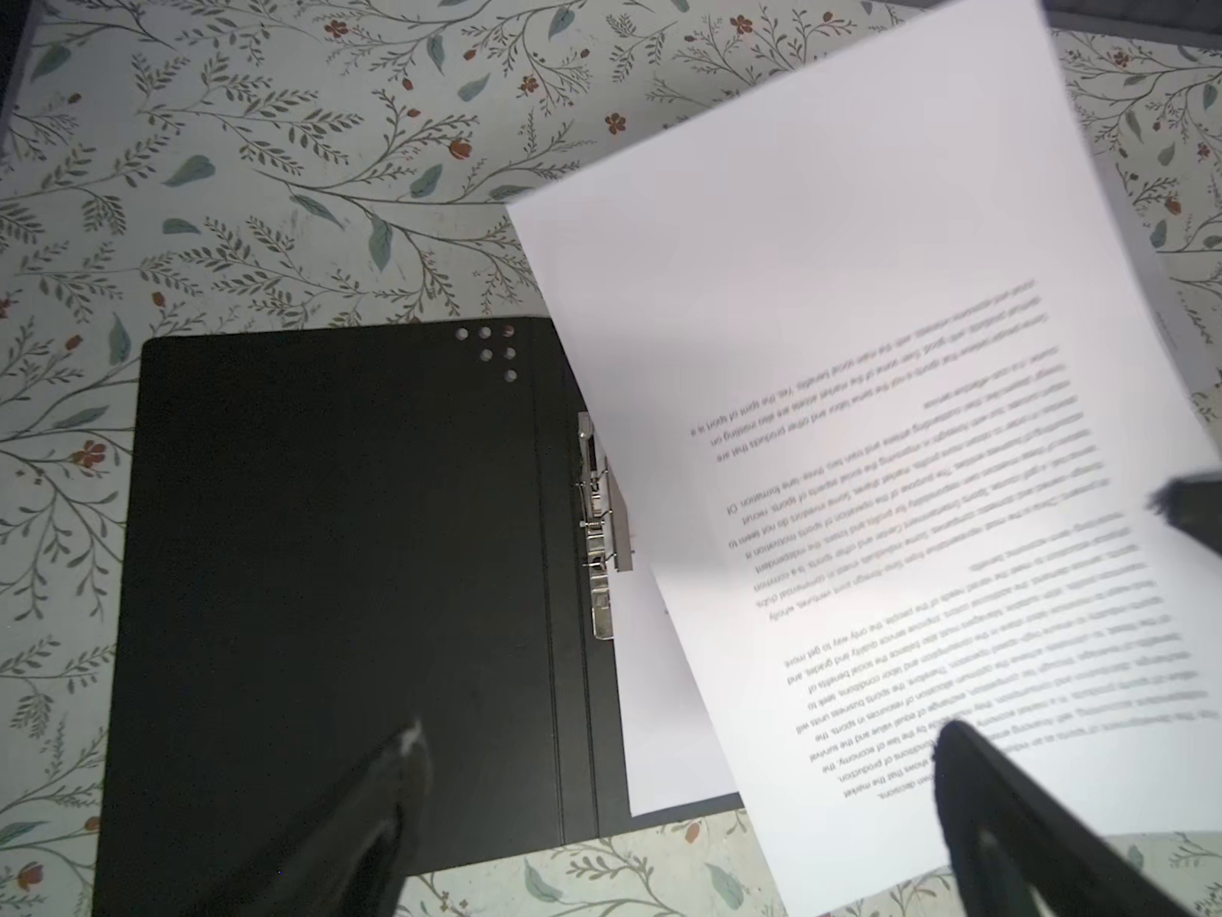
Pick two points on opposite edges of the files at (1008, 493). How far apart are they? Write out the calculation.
Actual size ≈ 20.9 cm
Opposite edges: (680, 645), (1194, 408)
Size in pixels = √((1194 − 680)² + (645 − 408)²) = 566 px
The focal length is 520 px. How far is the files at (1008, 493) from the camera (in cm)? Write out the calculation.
Distance from the camera = focal length × actual size / size in pixels = 520 × 20.9 / 566 = 19.2 cm
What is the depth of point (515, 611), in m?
0.316
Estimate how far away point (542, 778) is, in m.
0.301
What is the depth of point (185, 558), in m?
0.298
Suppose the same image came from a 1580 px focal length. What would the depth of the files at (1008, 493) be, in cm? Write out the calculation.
Distance from the camera = focal length × actual size / size in pixels = 1580 × 20.9 / 566 = 58.3 cm
